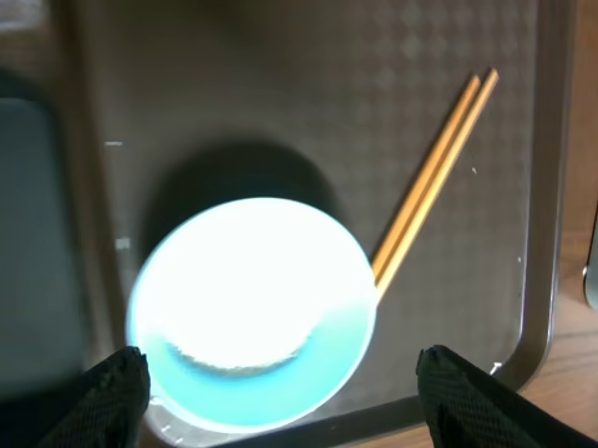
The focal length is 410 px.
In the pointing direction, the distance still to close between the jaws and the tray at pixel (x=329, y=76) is eighteen centimetres.
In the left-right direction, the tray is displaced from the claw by three centimetres right.
